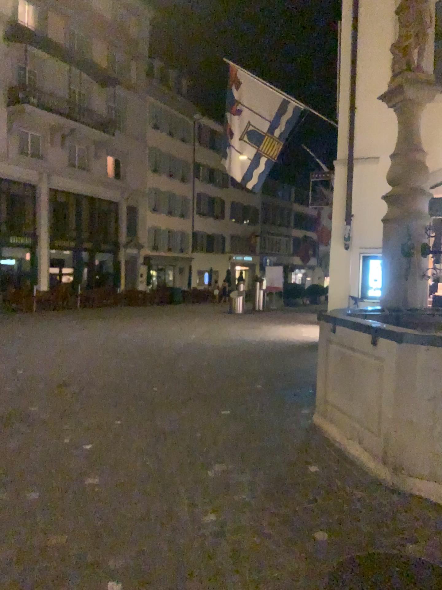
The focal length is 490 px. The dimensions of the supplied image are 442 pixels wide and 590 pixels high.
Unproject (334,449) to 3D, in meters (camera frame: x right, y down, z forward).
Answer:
(0.96, 1.36, 4.18)

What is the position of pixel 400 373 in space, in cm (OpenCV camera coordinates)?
(128, 60, 350)

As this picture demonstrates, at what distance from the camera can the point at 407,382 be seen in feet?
11.3

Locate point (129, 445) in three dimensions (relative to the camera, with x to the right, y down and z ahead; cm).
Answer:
(-79, 136, 430)

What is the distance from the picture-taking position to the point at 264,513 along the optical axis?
319 cm

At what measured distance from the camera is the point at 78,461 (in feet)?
13.1

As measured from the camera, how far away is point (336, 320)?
4551 mm

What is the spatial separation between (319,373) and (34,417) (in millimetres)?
2801

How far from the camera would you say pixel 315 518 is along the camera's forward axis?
3121mm

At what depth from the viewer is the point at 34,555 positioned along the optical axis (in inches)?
106

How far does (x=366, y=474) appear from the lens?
3.69 m

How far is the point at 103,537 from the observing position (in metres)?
2.92

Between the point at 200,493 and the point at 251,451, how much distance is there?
0.78 metres

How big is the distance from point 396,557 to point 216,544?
1000 mm

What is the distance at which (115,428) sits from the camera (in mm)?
4625
